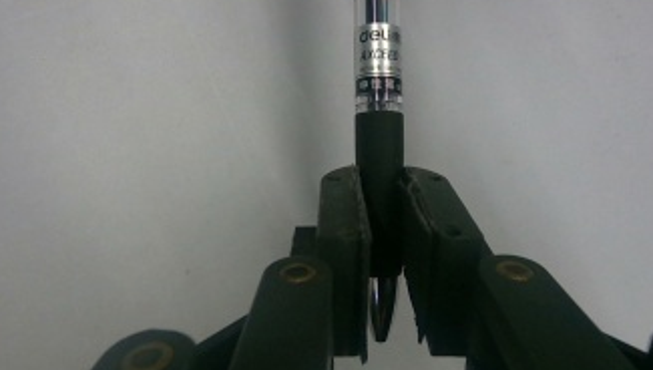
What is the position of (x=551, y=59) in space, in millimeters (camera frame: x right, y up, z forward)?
(81, 45, 153)

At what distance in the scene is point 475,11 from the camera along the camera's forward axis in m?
0.150

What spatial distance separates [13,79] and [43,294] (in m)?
0.060

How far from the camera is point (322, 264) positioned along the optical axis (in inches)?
2.68

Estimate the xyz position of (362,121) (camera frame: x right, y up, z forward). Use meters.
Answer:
(0.007, 0.012, 0.086)

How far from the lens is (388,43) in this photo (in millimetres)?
85

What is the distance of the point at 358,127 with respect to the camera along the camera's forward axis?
0.087 metres

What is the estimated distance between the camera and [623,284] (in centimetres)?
14.7

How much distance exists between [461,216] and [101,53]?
11.2cm

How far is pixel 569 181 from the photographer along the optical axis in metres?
0.148

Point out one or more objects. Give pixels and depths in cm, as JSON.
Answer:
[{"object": "pen", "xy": [376, 59], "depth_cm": 8.4}]

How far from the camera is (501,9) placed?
0.498 feet

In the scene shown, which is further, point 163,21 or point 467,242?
point 163,21

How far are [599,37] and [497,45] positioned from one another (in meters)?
0.043

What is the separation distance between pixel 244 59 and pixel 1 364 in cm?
10.4

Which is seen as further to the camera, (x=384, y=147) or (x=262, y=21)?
(x=262, y=21)

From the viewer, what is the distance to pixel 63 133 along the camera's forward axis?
123 millimetres

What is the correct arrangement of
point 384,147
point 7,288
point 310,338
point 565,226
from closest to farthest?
point 310,338 < point 384,147 < point 7,288 < point 565,226
